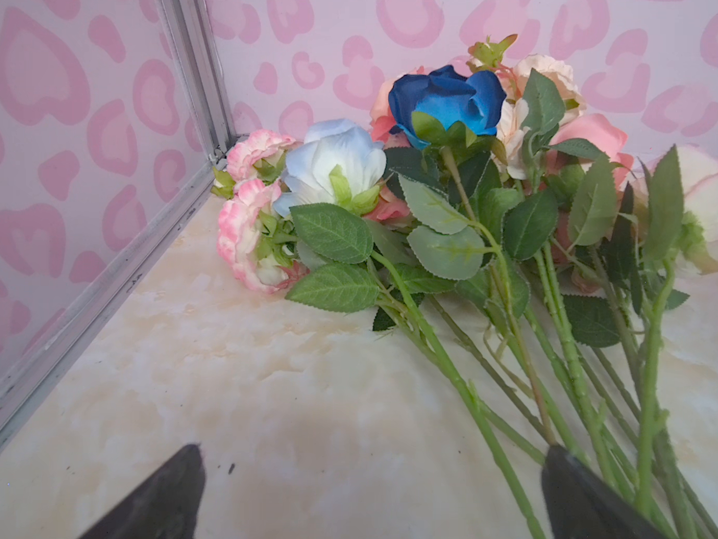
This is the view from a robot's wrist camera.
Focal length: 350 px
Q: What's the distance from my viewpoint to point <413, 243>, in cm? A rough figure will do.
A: 20cm
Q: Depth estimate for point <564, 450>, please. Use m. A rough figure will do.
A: 0.09m
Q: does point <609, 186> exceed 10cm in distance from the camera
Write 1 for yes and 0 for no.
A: 1
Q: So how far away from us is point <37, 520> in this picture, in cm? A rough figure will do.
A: 17cm
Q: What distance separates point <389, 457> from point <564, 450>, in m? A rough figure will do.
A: 0.12m
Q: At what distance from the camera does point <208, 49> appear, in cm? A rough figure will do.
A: 41cm
